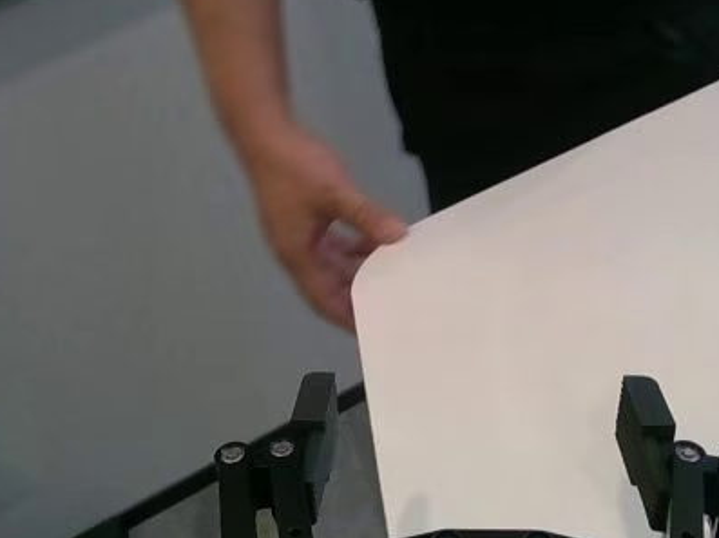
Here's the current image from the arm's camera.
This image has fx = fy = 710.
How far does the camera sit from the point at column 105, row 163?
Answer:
Estimated at 121.2 cm.
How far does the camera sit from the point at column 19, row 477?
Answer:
Estimated at 146.7 cm.
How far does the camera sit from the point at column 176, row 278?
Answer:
Estimated at 134.2 cm.
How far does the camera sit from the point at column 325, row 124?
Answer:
Estimated at 126.4 cm.
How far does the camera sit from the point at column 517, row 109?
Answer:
Estimated at 51.9 cm.
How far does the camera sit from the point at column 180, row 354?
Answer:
Estimated at 142.0 cm.
